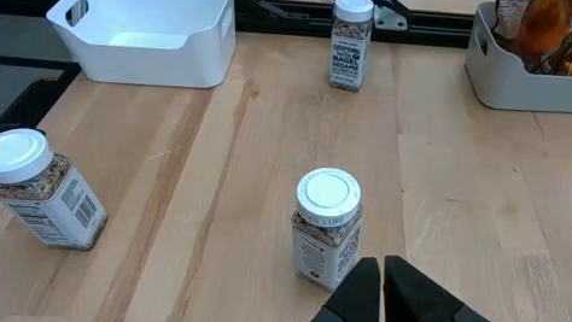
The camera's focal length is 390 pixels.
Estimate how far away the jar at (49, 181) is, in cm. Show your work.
Real span: about 5.7 cm
Edges: (17, 215), (70, 160)
Span in the image = sqrt((70 - 17)^2 + (215 - 160)^2) = 76 px
Distance from the camera = focal length * real span / span in the image = 390 * 5.7 / 76 = 29.2 cm
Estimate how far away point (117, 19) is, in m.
0.552
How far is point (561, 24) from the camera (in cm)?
47.7
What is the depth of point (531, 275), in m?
0.360
